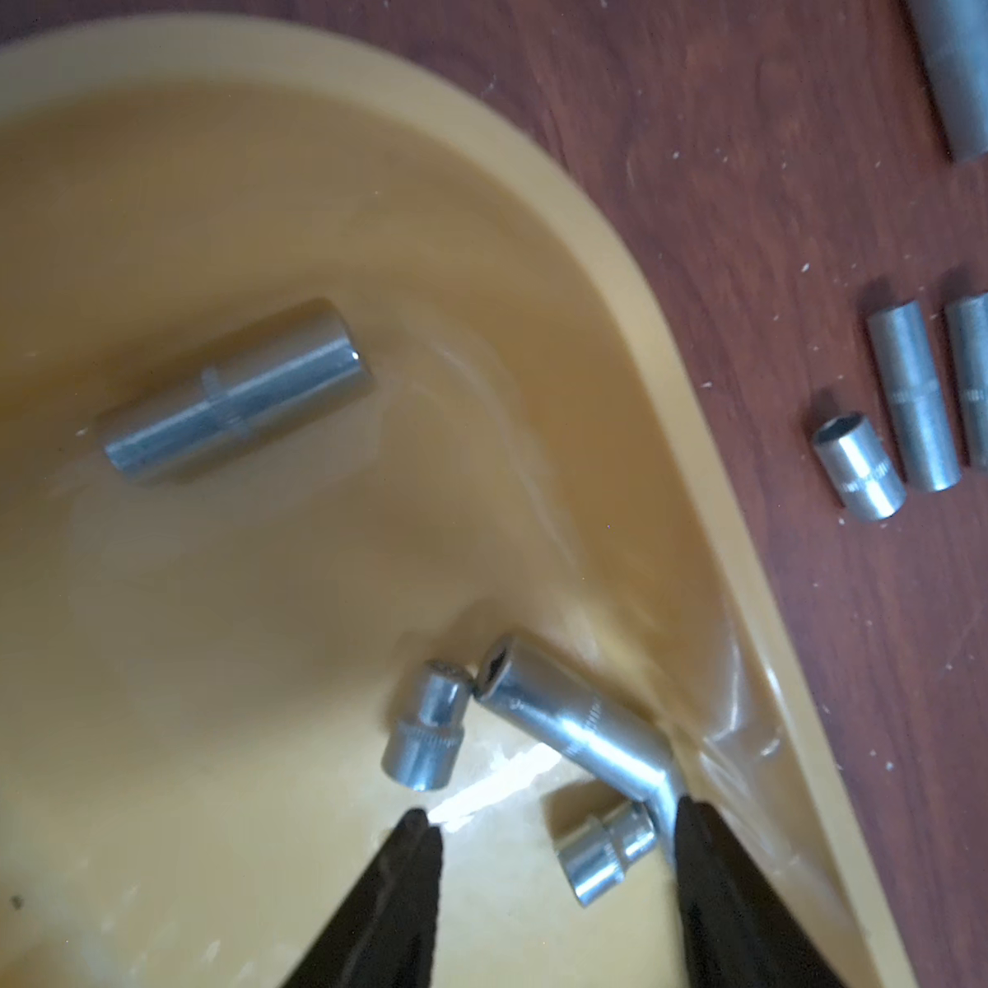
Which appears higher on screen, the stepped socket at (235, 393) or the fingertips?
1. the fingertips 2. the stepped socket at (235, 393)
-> 2. the stepped socket at (235, 393)
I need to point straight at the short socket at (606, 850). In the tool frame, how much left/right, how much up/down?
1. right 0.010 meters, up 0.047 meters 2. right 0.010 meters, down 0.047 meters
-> 2. right 0.010 meters, down 0.047 meters
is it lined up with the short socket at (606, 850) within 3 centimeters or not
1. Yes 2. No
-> 2. No
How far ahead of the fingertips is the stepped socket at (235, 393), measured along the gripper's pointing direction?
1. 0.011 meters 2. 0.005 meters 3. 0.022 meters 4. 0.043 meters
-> 4. 0.043 meters
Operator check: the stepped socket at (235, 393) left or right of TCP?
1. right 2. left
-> 2. left
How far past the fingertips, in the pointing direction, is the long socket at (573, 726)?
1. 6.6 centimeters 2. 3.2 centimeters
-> 2. 3.2 centimeters
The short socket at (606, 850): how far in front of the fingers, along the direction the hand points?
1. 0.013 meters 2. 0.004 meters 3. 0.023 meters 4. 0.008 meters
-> 3. 0.023 meters
